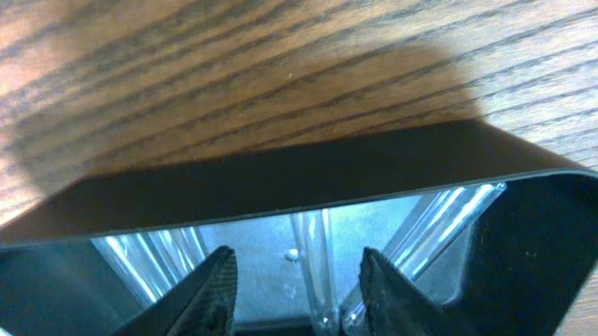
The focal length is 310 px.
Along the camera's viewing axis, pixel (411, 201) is 11.8 centimeters out.
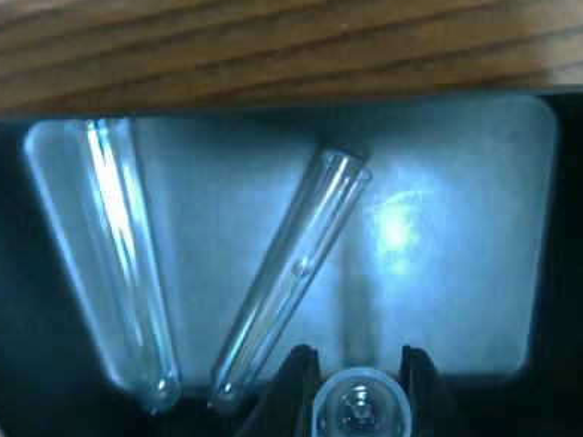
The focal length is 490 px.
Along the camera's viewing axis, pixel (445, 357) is 17.5 centimeters out.
